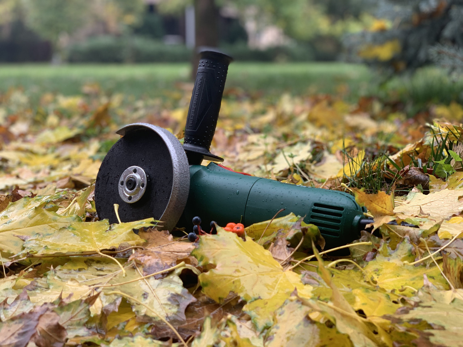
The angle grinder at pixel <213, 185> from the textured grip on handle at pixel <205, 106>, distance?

4 inches

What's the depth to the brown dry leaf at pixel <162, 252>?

25 inches

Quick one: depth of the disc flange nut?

27 inches

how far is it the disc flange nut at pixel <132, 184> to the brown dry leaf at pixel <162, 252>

4 inches

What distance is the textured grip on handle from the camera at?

29 inches

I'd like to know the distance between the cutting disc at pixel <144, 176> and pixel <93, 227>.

3 inches

